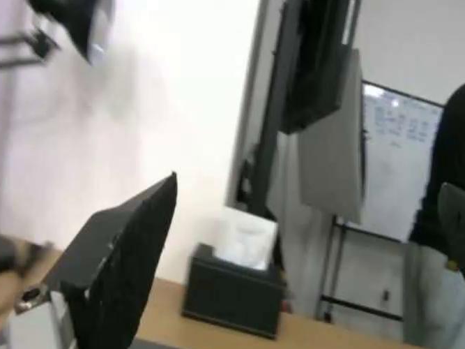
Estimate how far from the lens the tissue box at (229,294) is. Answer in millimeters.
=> It's about 687 millimeters away.
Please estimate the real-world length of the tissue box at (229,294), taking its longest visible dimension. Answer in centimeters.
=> 19.3 centimeters, roughly.
